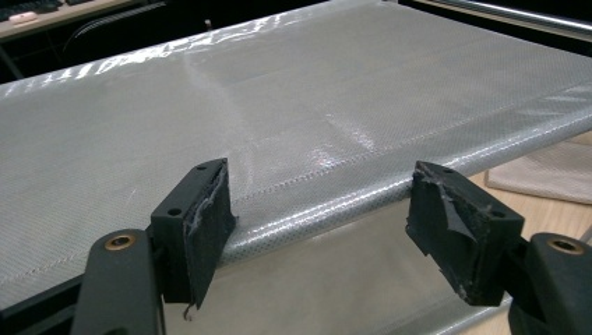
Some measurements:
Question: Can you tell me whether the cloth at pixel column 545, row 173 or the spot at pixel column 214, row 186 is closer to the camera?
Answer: spot at pixel column 214, row 186

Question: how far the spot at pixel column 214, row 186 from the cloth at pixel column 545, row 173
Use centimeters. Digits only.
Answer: 38.8

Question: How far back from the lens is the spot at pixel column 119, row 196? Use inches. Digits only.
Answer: 6.8

